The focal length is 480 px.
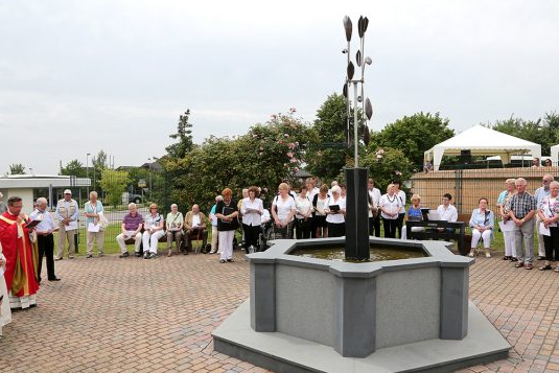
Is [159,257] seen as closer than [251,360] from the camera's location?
No

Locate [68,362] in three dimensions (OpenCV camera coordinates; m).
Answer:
(-2.47, 2.05, 5.55)

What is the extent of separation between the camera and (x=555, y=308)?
24.0 feet

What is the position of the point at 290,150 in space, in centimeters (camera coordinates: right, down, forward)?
(35, -108, 1454)

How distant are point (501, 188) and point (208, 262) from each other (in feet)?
41.0

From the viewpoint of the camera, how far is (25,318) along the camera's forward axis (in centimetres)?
747

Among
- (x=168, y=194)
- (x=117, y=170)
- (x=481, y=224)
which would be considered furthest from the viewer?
(x=117, y=170)

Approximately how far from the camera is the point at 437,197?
19.8 metres

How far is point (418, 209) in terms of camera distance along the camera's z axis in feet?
43.0

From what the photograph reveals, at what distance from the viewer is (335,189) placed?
12124 millimetres

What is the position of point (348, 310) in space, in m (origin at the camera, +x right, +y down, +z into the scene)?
(0.72, 1.30, 4.96)

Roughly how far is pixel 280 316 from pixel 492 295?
444cm

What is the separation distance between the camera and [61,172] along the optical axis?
74202mm

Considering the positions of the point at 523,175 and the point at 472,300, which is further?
the point at 523,175

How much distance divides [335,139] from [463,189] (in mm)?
30577

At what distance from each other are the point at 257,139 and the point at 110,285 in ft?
22.6

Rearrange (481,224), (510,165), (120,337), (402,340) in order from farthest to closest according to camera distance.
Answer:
(510,165), (481,224), (120,337), (402,340)

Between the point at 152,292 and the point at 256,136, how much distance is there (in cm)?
713

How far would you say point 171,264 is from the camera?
39.9 ft

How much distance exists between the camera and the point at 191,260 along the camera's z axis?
41.8ft

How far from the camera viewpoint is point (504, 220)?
37.8 ft

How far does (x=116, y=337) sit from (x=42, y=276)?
5.50 m

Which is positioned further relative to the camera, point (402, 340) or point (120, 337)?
point (120, 337)
